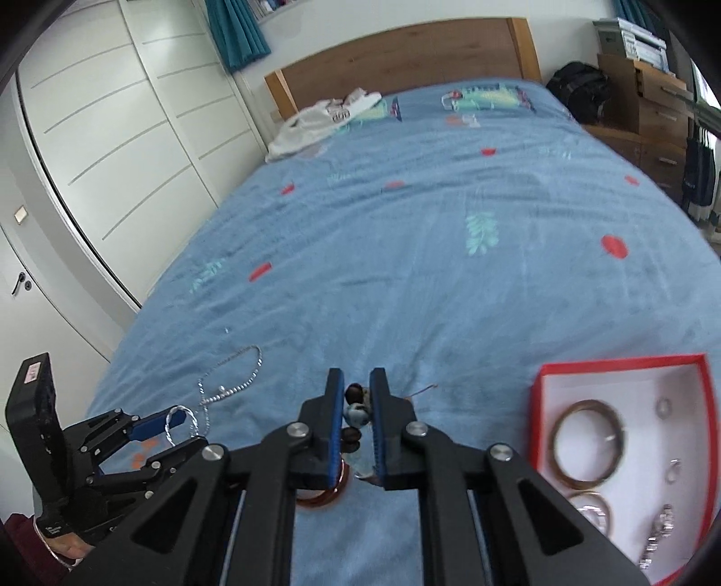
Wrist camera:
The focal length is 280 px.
Relative to the surface at column 275, row 340, how far back does the surface at column 441, row 115 sit (cm)? Just the number. -> 50.7
Relative to the surface at column 506, row 344, how far back does the surface at column 362, row 324 sit (cm)? Just the number. -> 7.2
Relative to the surface at column 165, row 354, how far back does the surface at column 175, row 142 sit (cm)? Just the number. -> 60.0
i need the depth for the surface at column 127, row 296
Use cm. Just the number. -> 84.3
